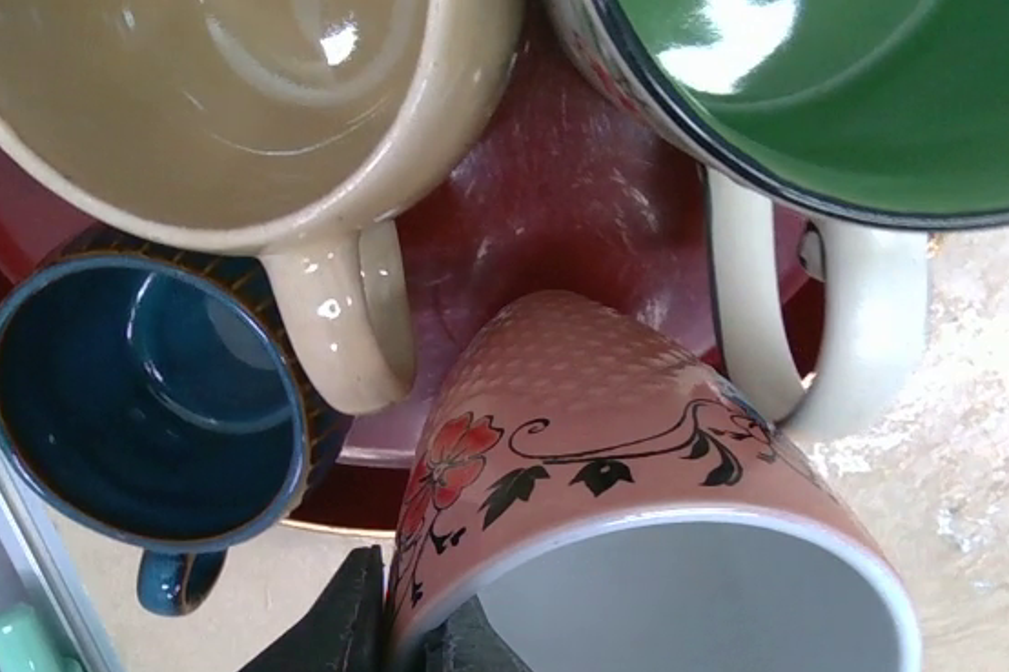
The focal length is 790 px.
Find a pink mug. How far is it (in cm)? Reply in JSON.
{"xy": [683, 583], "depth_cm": 16.5}
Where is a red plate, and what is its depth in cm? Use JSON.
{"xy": [567, 210], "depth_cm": 20.8}
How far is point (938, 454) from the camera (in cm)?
23.3
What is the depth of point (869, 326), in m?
0.117
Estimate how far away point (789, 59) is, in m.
0.185
